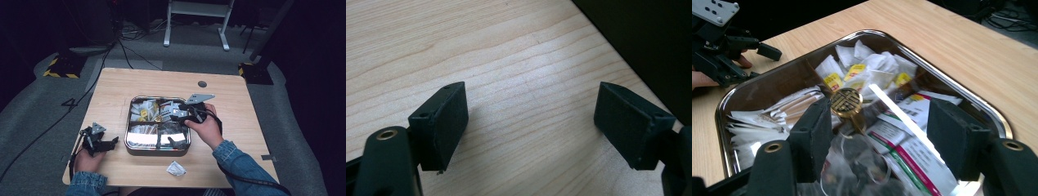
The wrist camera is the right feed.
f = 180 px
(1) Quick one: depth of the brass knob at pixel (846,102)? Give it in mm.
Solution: 175 millimetres
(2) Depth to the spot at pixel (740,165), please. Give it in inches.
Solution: 6.8 inches
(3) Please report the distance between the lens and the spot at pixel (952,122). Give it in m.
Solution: 0.080 metres
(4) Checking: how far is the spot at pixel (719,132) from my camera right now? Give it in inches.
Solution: 7.4 inches
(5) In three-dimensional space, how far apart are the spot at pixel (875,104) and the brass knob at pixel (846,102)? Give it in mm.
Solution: 49 millimetres
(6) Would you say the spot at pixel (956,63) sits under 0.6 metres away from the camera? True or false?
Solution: true
